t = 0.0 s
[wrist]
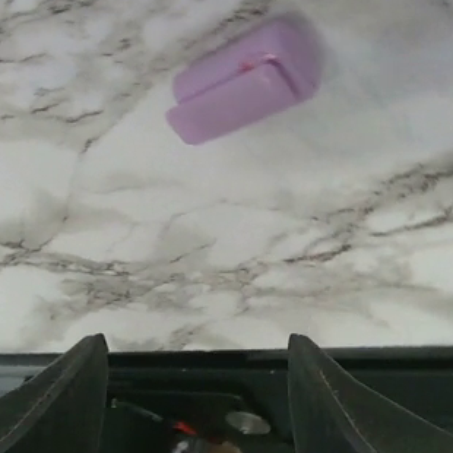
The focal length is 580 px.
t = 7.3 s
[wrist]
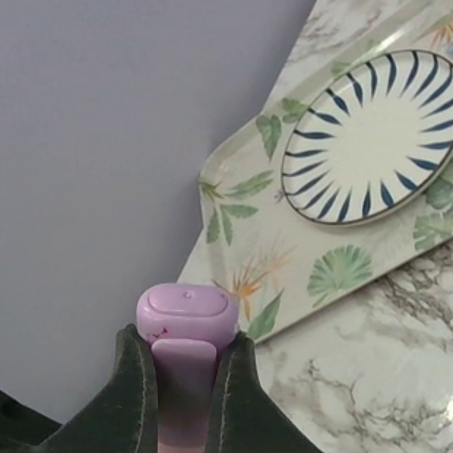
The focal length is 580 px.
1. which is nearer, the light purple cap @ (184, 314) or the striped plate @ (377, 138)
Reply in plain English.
The light purple cap is closest.
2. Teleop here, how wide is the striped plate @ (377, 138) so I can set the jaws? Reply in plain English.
I'd put it at 203 millimeters.
